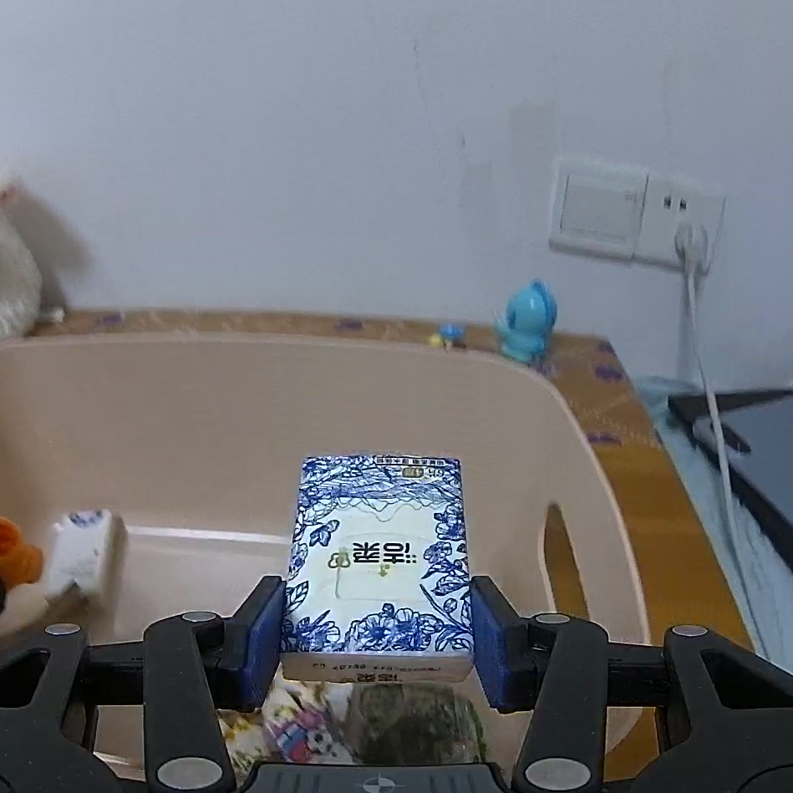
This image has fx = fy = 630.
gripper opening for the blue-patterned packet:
40 mm
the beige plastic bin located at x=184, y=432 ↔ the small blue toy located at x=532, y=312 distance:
327 mm
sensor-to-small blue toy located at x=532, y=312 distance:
513 mm
